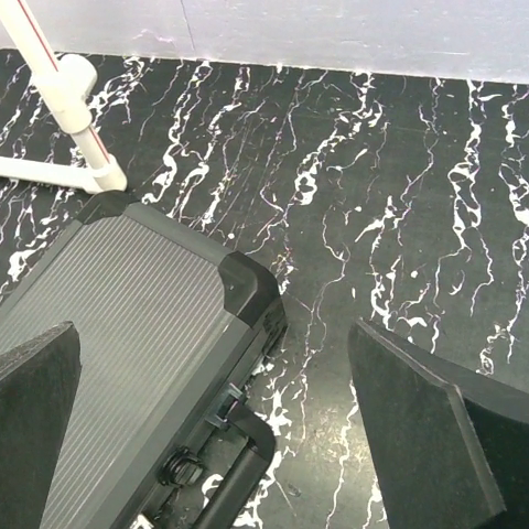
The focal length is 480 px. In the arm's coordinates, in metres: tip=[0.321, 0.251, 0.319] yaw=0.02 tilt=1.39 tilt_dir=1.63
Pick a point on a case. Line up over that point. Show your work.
Case: pixel (128, 320)
Going straight down, the gripper lands at: (301, 459)
Gap right in the picture ≈ -0.122 m
Gap up in the picture ≈ 0.100 m
Picture right, in the arm's axes = (cos(yaw), sin(yaw)) = (cos(0.02), sin(0.02)) = (1.000, 0.020)
Picture up, in the arm's axes = (-sin(yaw), cos(yaw)) = (-0.020, 1.000)
Move = gap right × picture right + gap up × picture up = -0.122 × (1.000, 0.020) + 0.100 × (-0.020, 1.000) = (-0.124, 0.098) m
New position = tip + move = (0.321, 0.251) + (-0.124, 0.098) = (0.197, 0.349) m
Distance to move = √((-0.124)² + 0.098²) = 0.158 m
Lined up to begin with (within 0.02 m)? 0.158 ≥ 0.02, so no
